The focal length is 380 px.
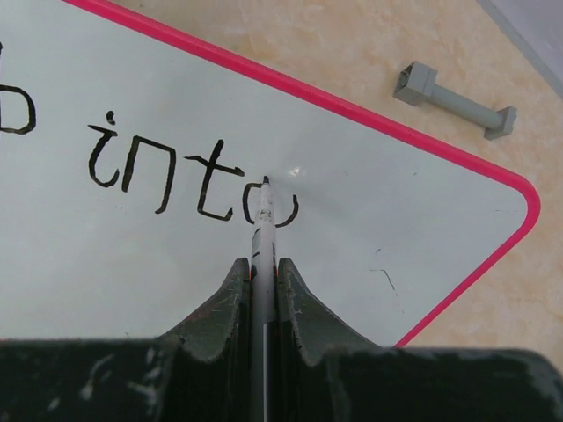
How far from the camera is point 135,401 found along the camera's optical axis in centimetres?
3.0

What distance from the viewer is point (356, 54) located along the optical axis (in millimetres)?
427

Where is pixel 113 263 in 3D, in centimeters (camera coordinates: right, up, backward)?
(-10.6, -3.3, -23.9)

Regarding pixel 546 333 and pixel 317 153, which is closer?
pixel 317 153

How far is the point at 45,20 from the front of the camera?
0.153 meters

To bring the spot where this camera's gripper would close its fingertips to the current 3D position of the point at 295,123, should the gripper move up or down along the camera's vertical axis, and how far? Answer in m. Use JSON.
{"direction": "up", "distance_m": 0.061}

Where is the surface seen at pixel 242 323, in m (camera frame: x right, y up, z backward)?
(-0.009, -0.025, -0.084)

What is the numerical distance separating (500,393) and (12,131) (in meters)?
0.224

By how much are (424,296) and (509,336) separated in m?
0.294

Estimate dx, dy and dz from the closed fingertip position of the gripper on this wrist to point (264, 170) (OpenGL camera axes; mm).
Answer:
(-3, 42, -40)

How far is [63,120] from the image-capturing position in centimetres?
18.1

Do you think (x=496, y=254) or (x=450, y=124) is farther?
(x=450, y=124)

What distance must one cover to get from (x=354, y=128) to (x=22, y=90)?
6.06 inches

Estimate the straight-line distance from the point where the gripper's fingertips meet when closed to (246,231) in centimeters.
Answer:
6.7

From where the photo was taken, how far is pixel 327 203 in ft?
0.650

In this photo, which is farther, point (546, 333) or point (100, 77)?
point (546, 333)

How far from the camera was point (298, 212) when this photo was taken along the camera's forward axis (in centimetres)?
20.3

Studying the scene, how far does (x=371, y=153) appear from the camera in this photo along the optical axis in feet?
0.588

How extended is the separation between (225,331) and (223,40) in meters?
0.382

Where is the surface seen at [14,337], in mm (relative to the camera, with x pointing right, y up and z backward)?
(-220, -104, -307)

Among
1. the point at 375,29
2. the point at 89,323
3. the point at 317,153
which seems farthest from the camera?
the point at 375,29

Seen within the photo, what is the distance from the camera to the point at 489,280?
0.443 meters

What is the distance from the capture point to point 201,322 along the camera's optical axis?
8.2 cm

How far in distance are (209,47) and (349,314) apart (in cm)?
18.0

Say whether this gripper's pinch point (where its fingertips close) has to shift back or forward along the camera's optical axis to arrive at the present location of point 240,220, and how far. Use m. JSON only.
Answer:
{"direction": "forward", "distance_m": 0.060}

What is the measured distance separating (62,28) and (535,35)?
0.523 metres

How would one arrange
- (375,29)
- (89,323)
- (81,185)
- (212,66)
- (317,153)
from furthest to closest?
(375,29), (89,323), (81,185), (317,153), (212,66)
